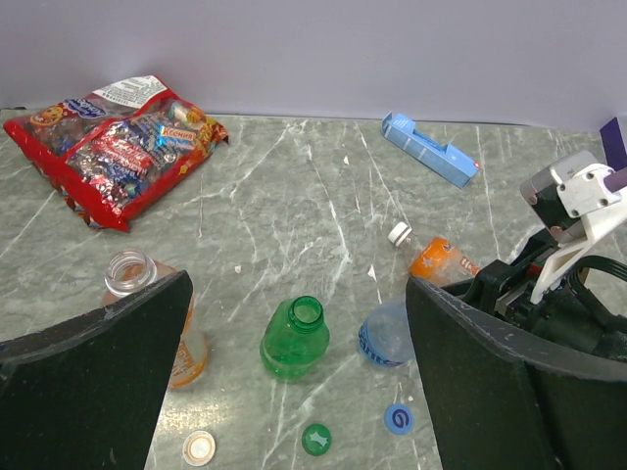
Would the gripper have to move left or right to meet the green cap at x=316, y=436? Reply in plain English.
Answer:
Measured against the claw, the green cap at x=316, y=436 lies right.
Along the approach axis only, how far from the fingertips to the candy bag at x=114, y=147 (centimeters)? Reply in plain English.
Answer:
The gripper's remaining advance to be level with the candy bag at x=114, y=147 is 30.4 centimeters.
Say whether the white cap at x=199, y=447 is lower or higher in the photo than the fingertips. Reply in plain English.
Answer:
In the photo, the white cap at x=199, y=447 appears lower than the fingertips.
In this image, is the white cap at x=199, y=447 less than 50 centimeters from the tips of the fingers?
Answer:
Yes.
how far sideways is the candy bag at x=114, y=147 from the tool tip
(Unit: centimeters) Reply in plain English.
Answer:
To line the gripper up with the candy bag at x=114, y=147, it needs to move 24.5 centimeters left.
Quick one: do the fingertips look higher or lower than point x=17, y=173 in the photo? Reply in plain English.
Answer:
The fingertips are lower in the photo.
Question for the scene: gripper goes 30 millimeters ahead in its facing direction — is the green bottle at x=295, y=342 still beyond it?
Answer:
Yes.
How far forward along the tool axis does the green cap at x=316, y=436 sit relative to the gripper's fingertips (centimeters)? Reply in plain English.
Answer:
In the pointing direction, the distance still to close between the jaws and the green cap at x=316, y=436 is 1.1 centimeters.
